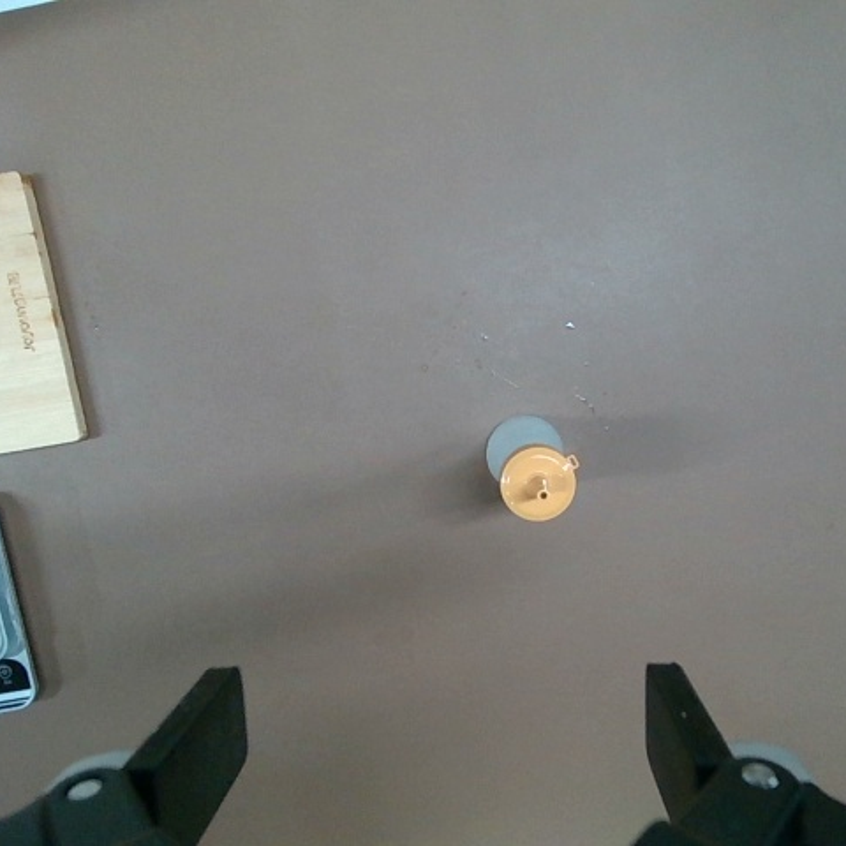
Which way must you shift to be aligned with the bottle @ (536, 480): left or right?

right

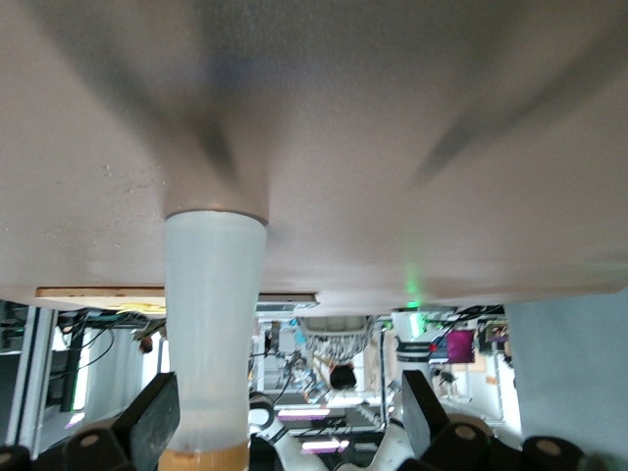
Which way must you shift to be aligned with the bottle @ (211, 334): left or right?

left

